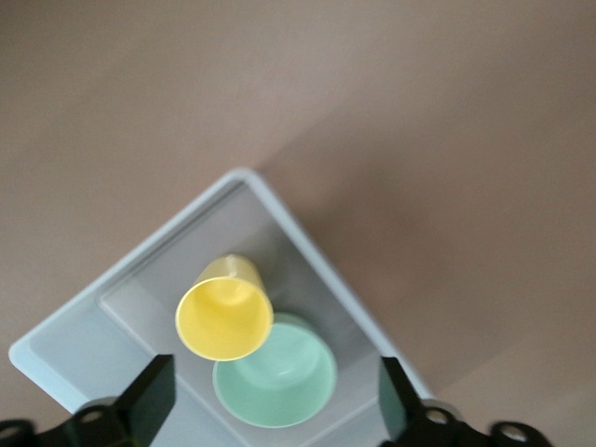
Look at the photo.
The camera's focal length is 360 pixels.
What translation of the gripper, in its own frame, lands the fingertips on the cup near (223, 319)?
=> 2.4 in left / 1.5 in down / 6.6 in forward
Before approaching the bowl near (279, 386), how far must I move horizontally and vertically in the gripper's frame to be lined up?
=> 0.5 in left / 5.2 in down
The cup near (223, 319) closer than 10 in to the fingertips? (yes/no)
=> yes
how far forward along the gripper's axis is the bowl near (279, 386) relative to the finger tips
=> 8.6 in
